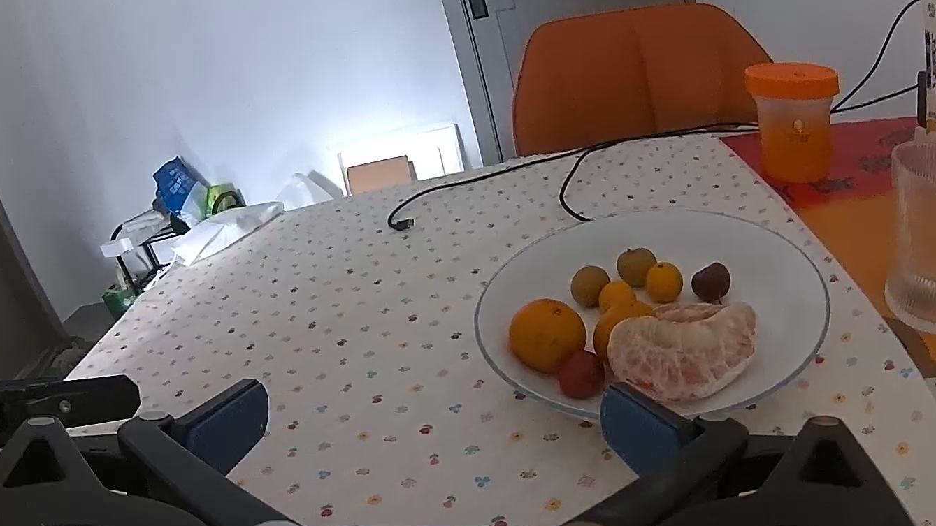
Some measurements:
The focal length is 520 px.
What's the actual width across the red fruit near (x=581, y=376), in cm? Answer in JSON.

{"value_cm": 2.4}

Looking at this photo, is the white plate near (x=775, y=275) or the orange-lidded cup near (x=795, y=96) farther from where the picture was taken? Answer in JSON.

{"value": "orange-lidded cup"}

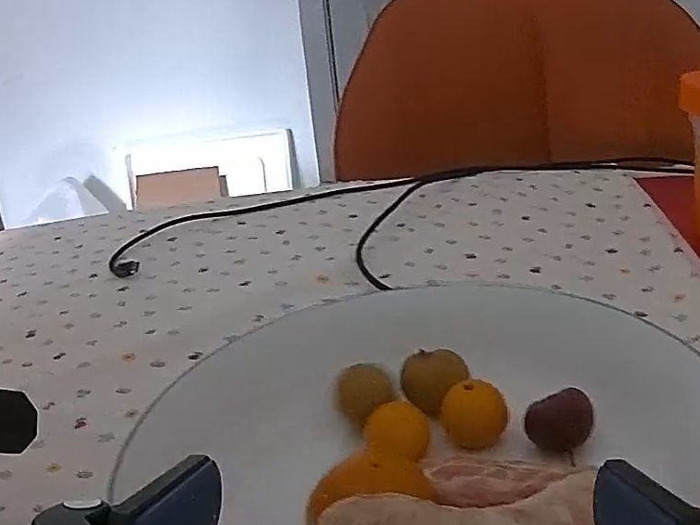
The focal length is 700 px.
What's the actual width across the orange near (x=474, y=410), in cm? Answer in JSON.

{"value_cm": 2.4}

